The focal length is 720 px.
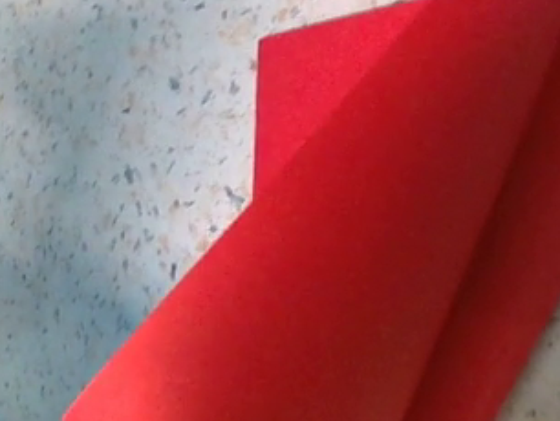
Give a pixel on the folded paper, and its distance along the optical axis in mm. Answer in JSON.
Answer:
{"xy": [403, 317], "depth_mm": 88}

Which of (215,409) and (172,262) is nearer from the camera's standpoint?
(215,409)

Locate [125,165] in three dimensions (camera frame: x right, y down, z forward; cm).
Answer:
(-3.8, -1.1, 18.0)

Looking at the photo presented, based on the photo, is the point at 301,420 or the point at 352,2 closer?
the point at 301,420

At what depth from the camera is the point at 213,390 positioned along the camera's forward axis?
3.47 inches

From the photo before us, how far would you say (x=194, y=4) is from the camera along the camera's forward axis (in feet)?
0.54

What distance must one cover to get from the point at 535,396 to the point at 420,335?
2.5 cm

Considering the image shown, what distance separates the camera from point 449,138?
0.09m

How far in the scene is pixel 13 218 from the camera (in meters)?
0.23

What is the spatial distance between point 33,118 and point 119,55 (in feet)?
0.16

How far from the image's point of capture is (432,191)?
0.09 m

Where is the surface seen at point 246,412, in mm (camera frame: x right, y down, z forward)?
(-4, 25, 88)

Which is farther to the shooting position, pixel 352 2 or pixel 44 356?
pixel 44 356

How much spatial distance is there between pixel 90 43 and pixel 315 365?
0.14 meters

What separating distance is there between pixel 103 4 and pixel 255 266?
0.13m

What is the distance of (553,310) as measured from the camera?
0.10 m

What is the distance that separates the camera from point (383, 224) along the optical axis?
0.09 metres

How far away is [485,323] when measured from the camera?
10.1 centimetres
